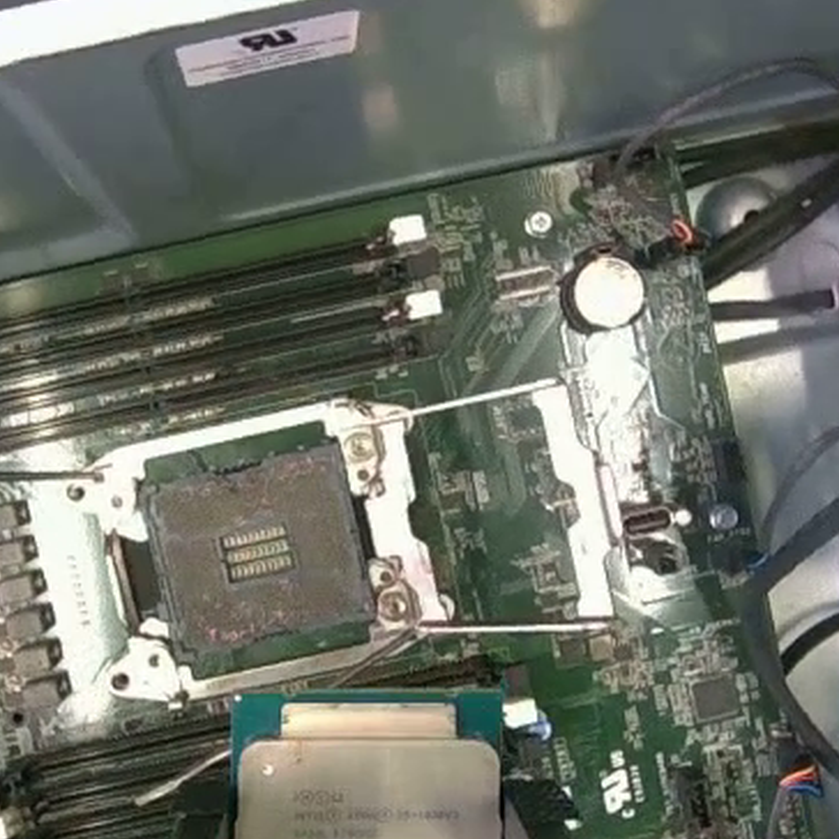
Input: Scanning sideways across the image, starting from which edge, left or right, would the chip at (257, 547) turn up sooner? Return JSON.
Output: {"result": "left"}
Input: Which side, right or left, should the arm veer to deliberately nudge the chip at (257, 547)? Return JSON.
Output: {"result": "left"}
